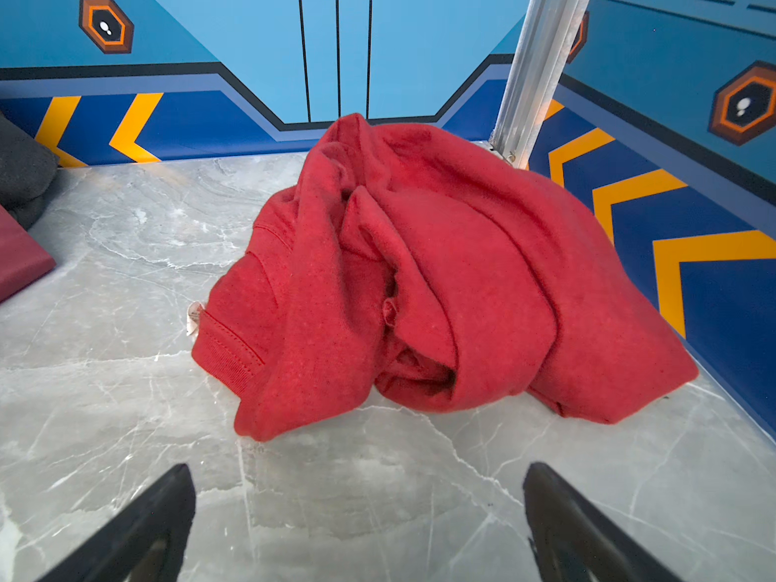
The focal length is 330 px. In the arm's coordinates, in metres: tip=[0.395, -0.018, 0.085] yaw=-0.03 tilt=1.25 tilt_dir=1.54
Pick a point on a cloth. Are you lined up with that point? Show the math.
Cloth: at (434, 269)
Going straight down, the gripper lands at: (353, 538)
Offset right in the image ≈ 0.036 m
Offset up in the image ≈ 0.084 m
Image right, in the arm's axes = (cos(yaw), sin(yaw)) = (cos(-0.03), sin(-0.03)) = (1.000, -0.030)
Image up, in the arm's axes = (-sin(yaw), cos(yaw)) = (0.030, 1.000)
Move = offset right × image right + offset up × image up = 0.036 × (1.000, -0.030) + 0.084 × (0.030, 1.000) = (0.039, 0.083) m
Goal = tip + move = (0.395, -0.018) + (0.039, 0.083) = (0.434, 0.065) m
Length of the move = √(0.039² + 0.083²) = 0.092 m
Lined up (within 0.02 m)? 0.092 ≥ 0.02, so no
